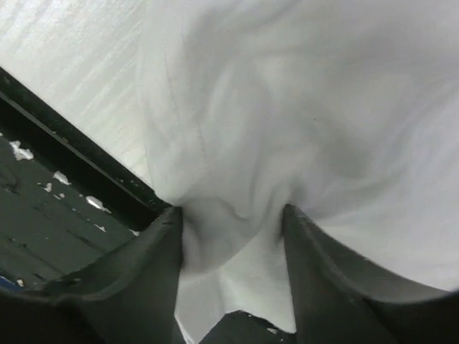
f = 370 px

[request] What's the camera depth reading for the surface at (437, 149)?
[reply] 5.3 inches
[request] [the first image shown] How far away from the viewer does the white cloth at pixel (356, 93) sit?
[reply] 5.0 inches
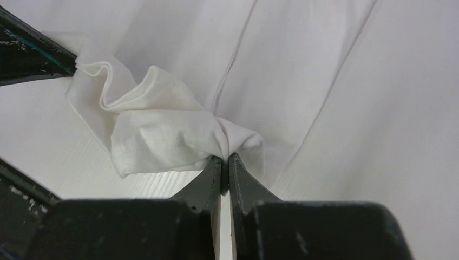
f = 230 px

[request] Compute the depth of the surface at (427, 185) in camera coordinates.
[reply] 8.6 inches
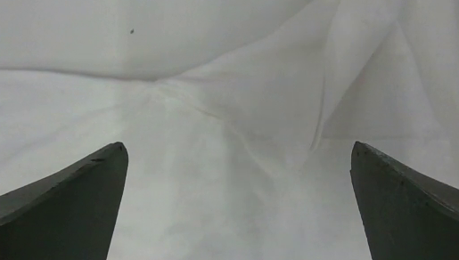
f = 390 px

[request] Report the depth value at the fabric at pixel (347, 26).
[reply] 8.3 inches
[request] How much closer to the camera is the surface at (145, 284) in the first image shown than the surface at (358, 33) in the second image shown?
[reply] 6.0 inches
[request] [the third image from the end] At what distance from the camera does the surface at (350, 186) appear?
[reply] 5.6 inches
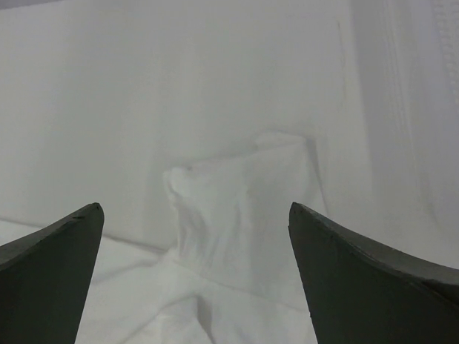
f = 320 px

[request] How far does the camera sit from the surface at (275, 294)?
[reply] 10.6 inches
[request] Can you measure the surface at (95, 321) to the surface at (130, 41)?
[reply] 12.4 inches
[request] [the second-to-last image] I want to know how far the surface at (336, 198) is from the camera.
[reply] 8.3 inches
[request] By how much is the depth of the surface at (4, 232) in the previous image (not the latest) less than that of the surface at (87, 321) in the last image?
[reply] 8.0 inches
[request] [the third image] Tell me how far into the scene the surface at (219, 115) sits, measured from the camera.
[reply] 8.8 inches
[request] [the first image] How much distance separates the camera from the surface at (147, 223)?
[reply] 6.0 inches
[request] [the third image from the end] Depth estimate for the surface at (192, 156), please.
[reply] 5.5 inches
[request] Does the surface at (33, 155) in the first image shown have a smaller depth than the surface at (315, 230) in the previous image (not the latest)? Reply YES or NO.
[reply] YES
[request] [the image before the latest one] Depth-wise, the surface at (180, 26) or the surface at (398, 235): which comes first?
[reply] the surface at (398, 235)
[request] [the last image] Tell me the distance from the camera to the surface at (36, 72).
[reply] 15.3 inches
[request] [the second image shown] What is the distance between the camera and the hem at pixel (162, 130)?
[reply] 5.4 inches
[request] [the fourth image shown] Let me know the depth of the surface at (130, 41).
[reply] 15.0 inches
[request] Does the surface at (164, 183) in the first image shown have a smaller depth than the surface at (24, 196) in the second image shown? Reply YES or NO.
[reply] YES
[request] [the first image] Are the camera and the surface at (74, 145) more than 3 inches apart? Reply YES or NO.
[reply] YES
